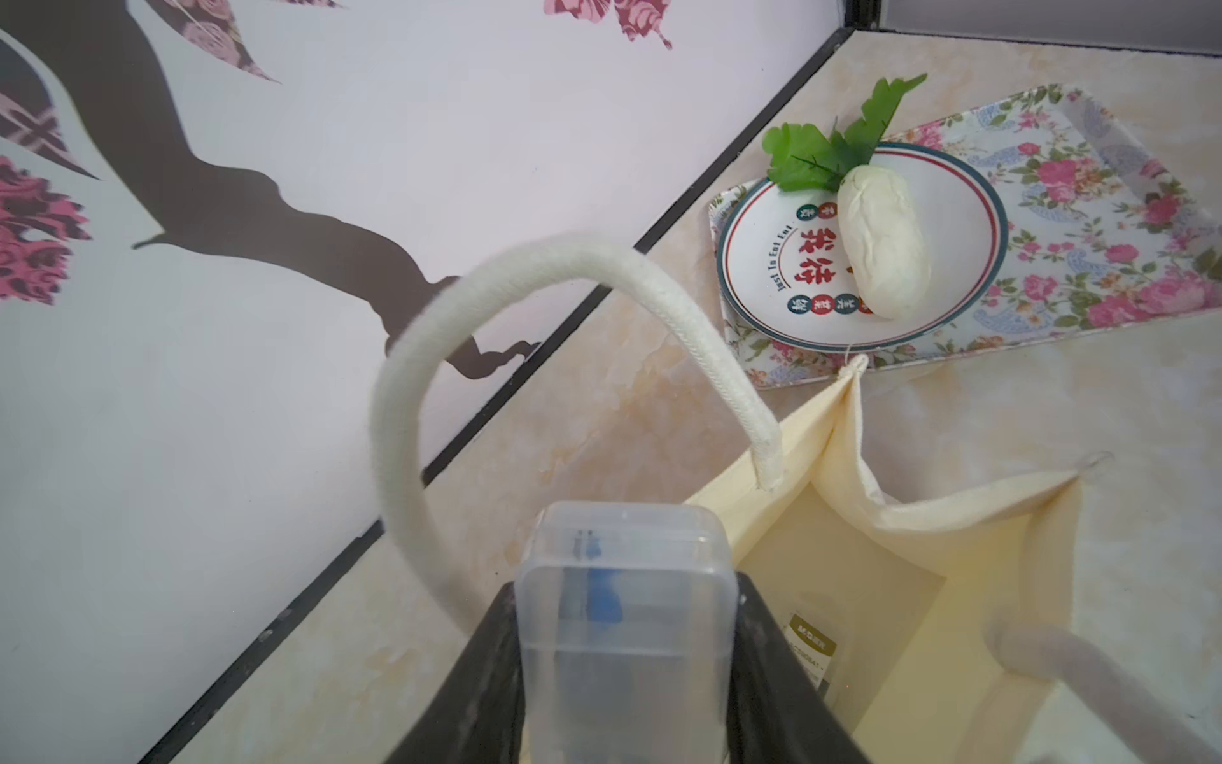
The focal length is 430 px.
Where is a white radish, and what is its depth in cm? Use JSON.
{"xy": [880, 229], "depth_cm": 29.8}
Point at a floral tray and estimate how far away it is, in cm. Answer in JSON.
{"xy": [1114, 250], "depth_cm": 28.7}
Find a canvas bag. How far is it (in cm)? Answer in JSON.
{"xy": [884, 574], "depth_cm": 24.3}
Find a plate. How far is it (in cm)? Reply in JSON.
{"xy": [783, 263], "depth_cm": 36.7}
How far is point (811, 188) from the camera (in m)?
0.383
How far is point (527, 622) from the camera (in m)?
0.081
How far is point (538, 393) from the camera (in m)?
0.413
